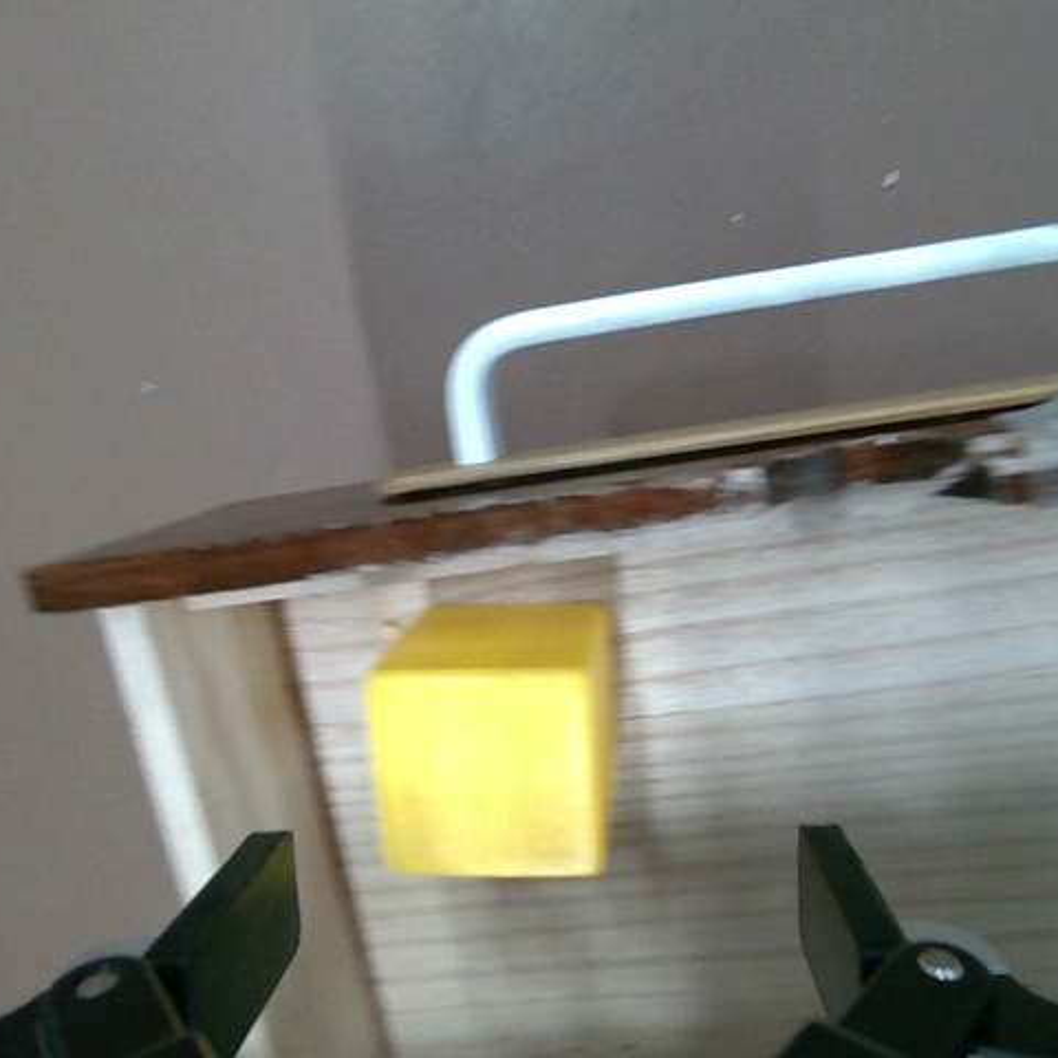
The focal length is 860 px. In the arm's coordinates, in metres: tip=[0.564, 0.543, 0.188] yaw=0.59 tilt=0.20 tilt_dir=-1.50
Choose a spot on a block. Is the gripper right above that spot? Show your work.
Block: at (494, 739)
Going straight down, the gripper lands at: (560, 793)
Gap right in the image: about -0.014 m
Gap up in the image: about 0.012 m
Image right, in the arm's axes = (cos(yaw), sin(yaw)) = (cos(0.59), sin(0.59)) = (0.831, 0.556)
Image up, in the arm's axes = (-sin(yaw), cos(yaw)) = (-0.556, 0.831)
Move = gap right * image right + gap up * image up = -0.014 * (0.831, 0.556) + 0.012 * (-0.556, 0.831) = (-0.018, 0.002) m
Target = tip + move = (0.564, 0.543) + (-0.018, 0.002) = (0.546, 0.545) m
Distance to move = sqrt((-0.018)^2 + 0.002^2) = 0.018 m
Lined up (within 0.02 m)? 0.018 < 0.02, so yes
